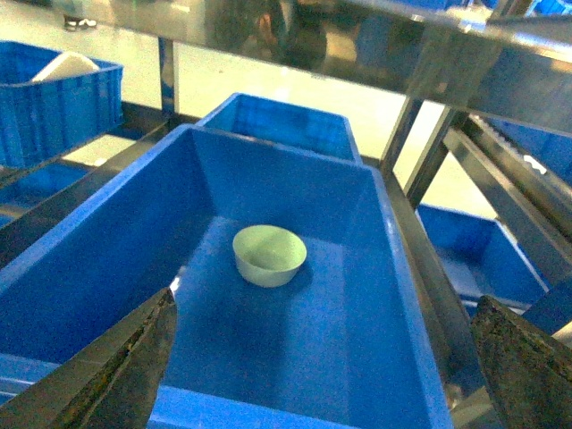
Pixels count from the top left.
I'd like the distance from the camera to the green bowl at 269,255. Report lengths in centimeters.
around 61.4cm
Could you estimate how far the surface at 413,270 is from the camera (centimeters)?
around 69.8cm
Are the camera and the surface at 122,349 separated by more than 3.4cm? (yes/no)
yes
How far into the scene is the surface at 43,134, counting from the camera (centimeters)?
around 71.8cm
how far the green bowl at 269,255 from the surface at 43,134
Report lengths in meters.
around 0.527m
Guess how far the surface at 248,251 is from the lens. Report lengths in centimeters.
around 59.9cm
